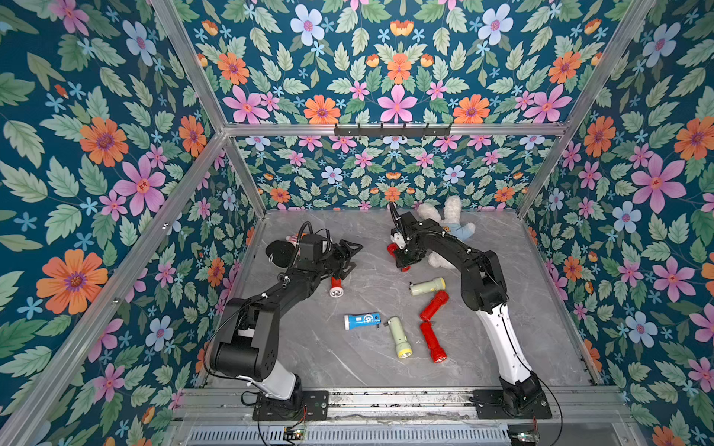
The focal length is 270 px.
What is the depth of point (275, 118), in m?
0.929
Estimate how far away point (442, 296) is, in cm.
92.8
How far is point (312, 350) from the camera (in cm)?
85.8
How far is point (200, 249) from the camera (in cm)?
87.0
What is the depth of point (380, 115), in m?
0.924
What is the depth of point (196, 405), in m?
0.766
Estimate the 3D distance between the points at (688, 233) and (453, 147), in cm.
66.9
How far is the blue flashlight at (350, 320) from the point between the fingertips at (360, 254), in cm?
21.5
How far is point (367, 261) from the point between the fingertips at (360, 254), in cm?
16.0
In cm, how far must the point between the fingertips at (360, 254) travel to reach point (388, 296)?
19.2
